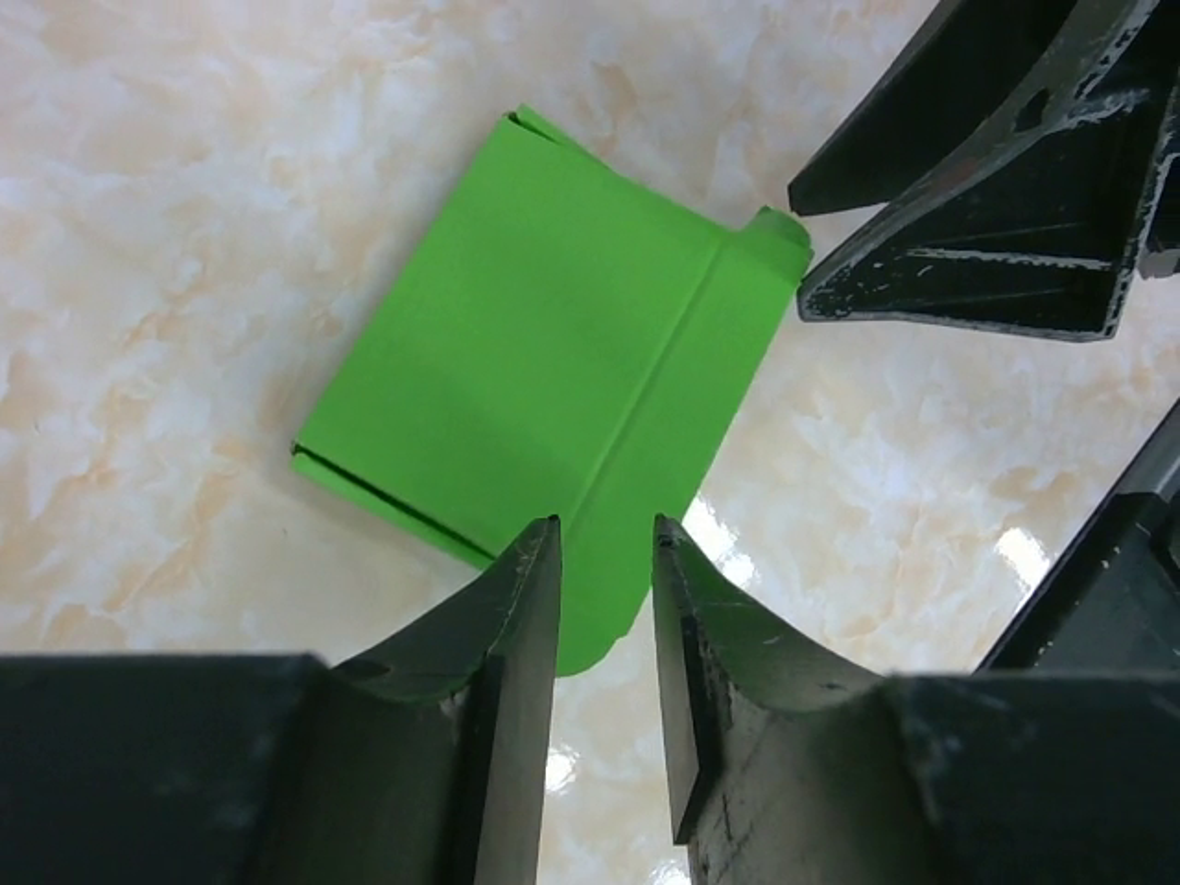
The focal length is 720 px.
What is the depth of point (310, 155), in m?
0.225
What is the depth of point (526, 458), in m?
0.196
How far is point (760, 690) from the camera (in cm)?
6.4
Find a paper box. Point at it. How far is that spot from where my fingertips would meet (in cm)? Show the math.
Where the fingertips would meet: at (604, 536), depth: about 14.9 cm
Paper box: at (537, 362), depth: about 20.3 cm
Forward = object depth - fingertip depth = 20.3 - 14.9 = 5.4 cm
Right of the fingertips: about -1.8 cm
Down from the fingertips: about -4.2 cm
Straight-line distance = sqrt(forward^2 + right^2 + down^2) = sqrt(5.4^2 + (-1.8)^2 + (-4.2)^2) = 7.1 cm
